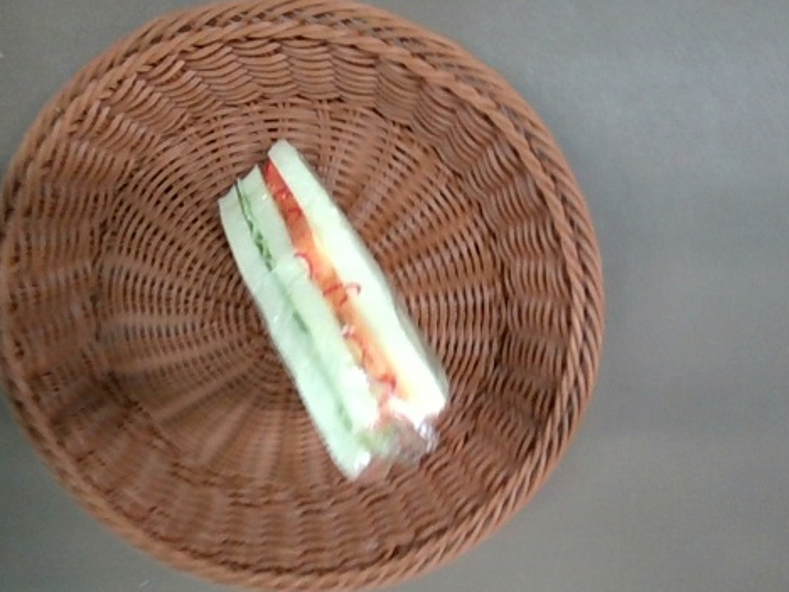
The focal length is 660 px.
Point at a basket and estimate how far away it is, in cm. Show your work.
Location: (110, 140)
Opposite edges: (14, 161), (575, 428)
Apparent span = sqrt((575 - 14)^2 + (428 - 161)^2) = 621 px
Physical span: about 28.6 cm
Distance = focal length * physical span / apparent span = 660 * 28.6 / 621 = 30.4 cm
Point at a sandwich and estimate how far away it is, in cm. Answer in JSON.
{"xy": [334, 307], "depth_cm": 26.0}
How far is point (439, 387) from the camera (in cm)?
24.6
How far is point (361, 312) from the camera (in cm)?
25.7
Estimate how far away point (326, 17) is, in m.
0.264
